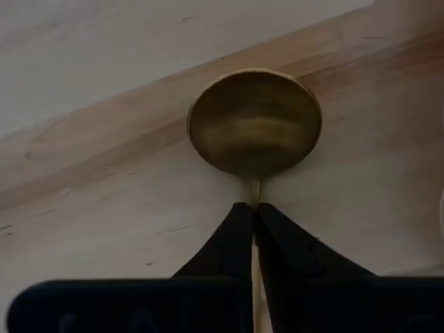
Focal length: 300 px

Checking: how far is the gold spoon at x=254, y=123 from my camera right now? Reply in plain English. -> Looks like 9.0 centimeters.
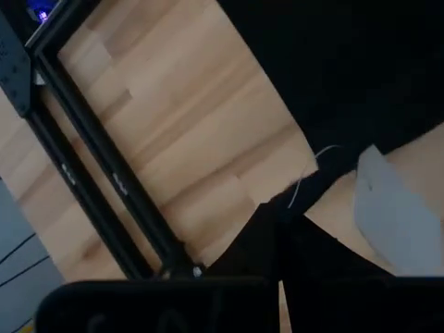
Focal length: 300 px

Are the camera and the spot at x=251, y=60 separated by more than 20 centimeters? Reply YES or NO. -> YES
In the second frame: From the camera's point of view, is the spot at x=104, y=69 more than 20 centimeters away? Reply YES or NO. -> YES
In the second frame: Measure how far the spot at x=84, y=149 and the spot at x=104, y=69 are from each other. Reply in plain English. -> Somewhere around 9.7 centimeters.
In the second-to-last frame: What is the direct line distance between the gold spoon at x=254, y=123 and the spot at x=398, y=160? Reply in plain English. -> About 4.8 centimeters, straight-line.
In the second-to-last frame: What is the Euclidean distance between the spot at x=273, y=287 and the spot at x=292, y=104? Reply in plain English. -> They're about 5.2 centimeters apart.
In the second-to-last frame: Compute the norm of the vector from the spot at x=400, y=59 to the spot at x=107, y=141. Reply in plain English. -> Close to 9.7 centimeters.
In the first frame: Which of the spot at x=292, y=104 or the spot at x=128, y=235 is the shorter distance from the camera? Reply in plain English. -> The nearer one is the spot at x=292, y=104.
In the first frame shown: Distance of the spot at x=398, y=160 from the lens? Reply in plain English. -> 9.4 centimeters from the camera.
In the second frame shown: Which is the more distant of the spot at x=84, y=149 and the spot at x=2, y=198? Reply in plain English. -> Probably the spot at x=2, y=198.
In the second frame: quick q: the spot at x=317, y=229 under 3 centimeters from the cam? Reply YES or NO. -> NO
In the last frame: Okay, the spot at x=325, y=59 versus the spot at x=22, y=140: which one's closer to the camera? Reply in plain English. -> That's the spot at x=325, y=59.
